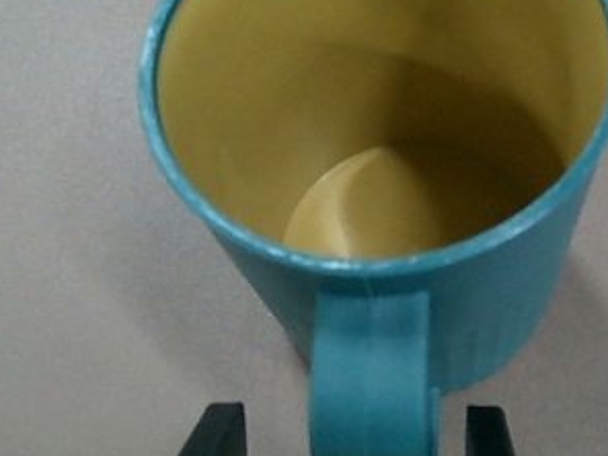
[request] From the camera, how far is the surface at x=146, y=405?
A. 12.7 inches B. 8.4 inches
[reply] B. 8.4 inches
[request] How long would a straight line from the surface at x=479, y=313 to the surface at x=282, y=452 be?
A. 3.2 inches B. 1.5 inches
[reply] A. 3.2 inches
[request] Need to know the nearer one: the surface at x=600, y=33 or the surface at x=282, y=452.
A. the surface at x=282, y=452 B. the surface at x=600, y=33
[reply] B. the surface at x=600, y=33
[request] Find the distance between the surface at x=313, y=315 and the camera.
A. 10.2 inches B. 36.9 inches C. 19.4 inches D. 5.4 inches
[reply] D. 5.4 inches
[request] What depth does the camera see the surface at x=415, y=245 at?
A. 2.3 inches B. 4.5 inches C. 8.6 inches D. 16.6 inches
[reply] C. 8.6 inches
